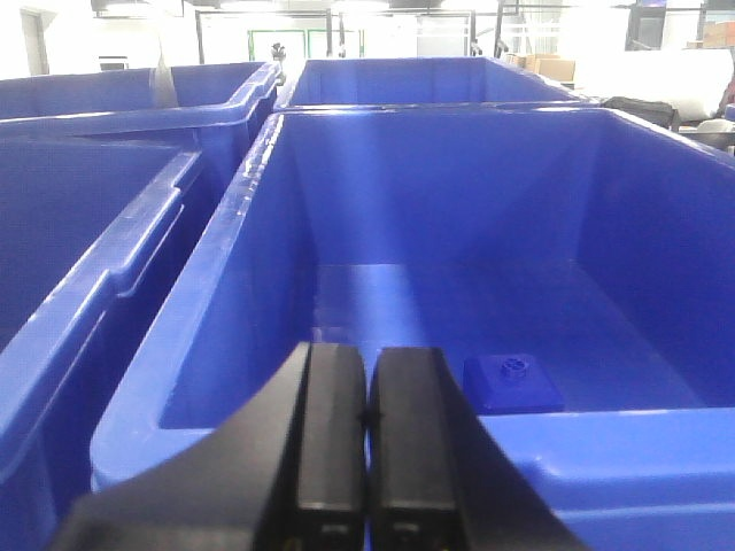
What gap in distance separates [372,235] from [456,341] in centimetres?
17.2

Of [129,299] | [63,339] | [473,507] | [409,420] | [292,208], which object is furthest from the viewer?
[292,208]

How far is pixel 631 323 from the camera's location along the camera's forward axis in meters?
0.515

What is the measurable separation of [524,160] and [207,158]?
32.0 centimetres

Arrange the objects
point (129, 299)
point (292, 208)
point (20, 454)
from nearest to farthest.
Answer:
point (20, 454) → point (129, 299) → point (292, 208)

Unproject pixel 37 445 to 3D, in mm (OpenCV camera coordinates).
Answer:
(-105, 65, 189)

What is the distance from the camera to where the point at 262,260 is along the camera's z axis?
1.178 feet

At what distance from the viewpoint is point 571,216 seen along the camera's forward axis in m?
0.610

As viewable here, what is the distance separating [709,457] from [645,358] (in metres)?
0.353

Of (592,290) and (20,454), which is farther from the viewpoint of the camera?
(592,290)

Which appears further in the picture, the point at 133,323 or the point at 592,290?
the point at 592,290

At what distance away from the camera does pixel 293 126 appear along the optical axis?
1.886ft

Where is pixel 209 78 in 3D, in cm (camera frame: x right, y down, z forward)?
(-20.6, -24.5, 80.8)

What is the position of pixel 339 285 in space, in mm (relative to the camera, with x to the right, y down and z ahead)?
(-16, 36, 592)

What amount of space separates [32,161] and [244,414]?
0.462m

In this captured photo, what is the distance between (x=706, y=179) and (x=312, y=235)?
0.365m

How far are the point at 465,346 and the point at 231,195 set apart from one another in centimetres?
25.2

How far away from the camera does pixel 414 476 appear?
7.6 centimetres

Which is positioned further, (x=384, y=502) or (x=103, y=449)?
(x=103, y=449)

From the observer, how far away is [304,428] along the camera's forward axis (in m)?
0.091

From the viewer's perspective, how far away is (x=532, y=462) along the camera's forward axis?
14.6 cm

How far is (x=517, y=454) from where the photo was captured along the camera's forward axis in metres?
0.148

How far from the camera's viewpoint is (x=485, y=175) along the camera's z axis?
0.594 m
